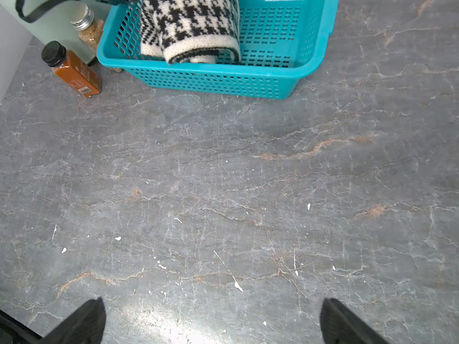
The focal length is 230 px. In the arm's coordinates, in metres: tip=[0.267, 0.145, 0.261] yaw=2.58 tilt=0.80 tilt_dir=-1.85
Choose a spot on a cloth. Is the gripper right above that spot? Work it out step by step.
Cloth: at (191, 13)
Spot straight below the gripper: (261, 271)
Error right in the image ≈ -0.067 m
Error up in the image ≈ 0.318 m
Image right, in the arm's axes = (cos(yaw), sin(yaw)) = (cos(2.58), sin(2.58)) = (-0.846, 0.533)
Image up, in the arm's axes = (-sin(yaw), cos(yaw)) = (-0.533, -0.846)
Move = error right × image right + error up × image up = -0.067 × (-0.846, 0.533) + 0.318 × (-0.533, -0.846) = (-0.113, -0.305) m
New position = tip + move = (0.267, 0.145) + (-0.113, -0.305) = (0.154, -0.160) m
Distance to move = √((-0.113)² + (-0.305)²) = 0.325 m
Lined up (within 0.02 m)? 0.325 ≥ 0.02, so no
